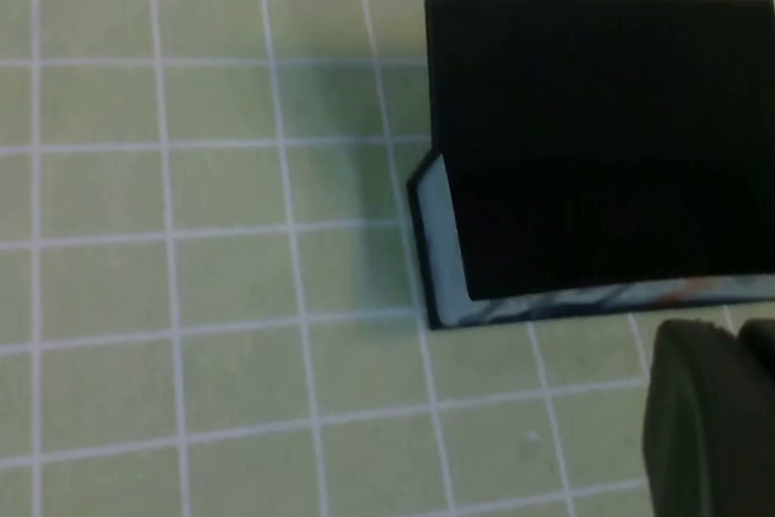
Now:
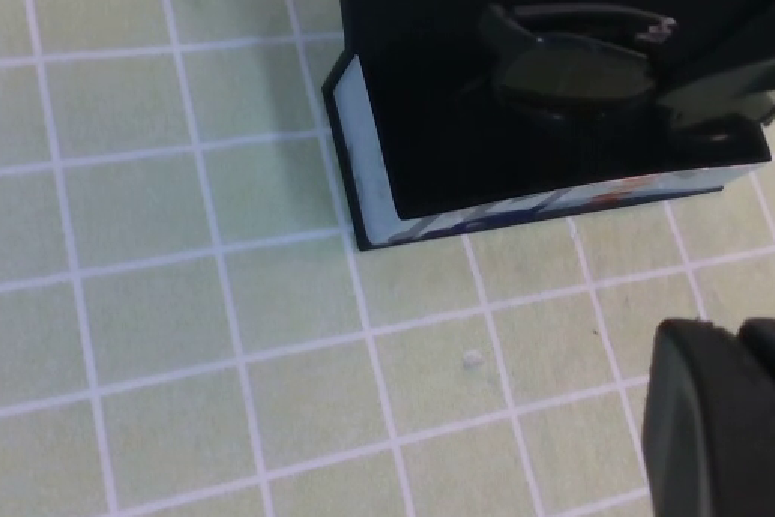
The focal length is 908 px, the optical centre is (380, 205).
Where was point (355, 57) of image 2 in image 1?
[439, 156]
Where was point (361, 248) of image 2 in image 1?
[432, 328]
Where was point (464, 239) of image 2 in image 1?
[529, 326]
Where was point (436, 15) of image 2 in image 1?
[510, 122]
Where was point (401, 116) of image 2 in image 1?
[474, 208]
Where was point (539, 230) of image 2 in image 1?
[602, 326]
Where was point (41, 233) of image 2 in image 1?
[151, 293]
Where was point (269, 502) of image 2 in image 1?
out of view
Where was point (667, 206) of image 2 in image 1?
[727, 311]
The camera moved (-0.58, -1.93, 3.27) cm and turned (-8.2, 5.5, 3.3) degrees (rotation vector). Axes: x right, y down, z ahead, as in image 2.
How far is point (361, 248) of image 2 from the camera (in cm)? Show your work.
Same point in image 1: (432, 328)
Lens distortion: small
Without the rotation = (432, 328) rotated by (8.2, -5.5, -3.3) degrees = (348, 197)
Disparity in y = 197 - 248 = -51 px
Pixels from centre = 197 - 205 = -8 px
Depth = (focal length * move down - pixels from centre * move ahead) / disparity = (908 * (-1.93) - (-8) * 3.27) / (-51) = (-1752.44 - (-26.16)) / (-51) = -1726.28 / (-51) = 33.8 cm
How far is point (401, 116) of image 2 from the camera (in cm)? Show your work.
Same point in image 1: (474, 208)
Lens distortion: small
Without the rotation = (474, 208) rotated by (8.2, -5.5, -3.3) degrees = (383, 75)
Disparity in y = 75 - 116 = -41 px
Pixels from centre = 75 - 205 = -130 px
Depth = (focal length * move down - pixels from centre * move ahead) / disparity = (908 * (-1.93) - (-130) * 3.27) / (-41) = (-1752.44 - (-425.1)) / (-41) = -1327.34 / (-41) = 32.4 cm
